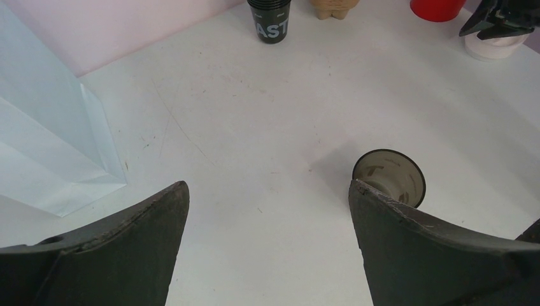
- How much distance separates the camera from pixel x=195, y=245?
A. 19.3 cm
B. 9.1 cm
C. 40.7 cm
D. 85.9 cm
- C
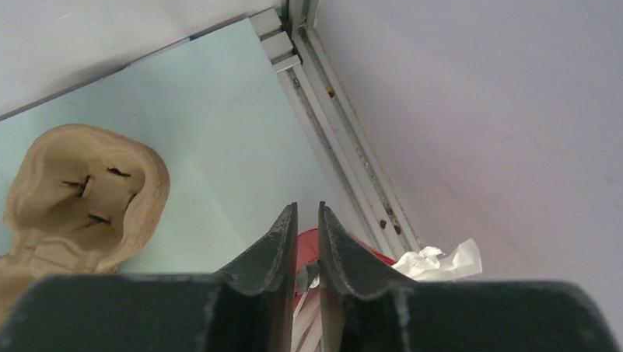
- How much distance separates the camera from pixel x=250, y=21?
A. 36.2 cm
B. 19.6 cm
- A
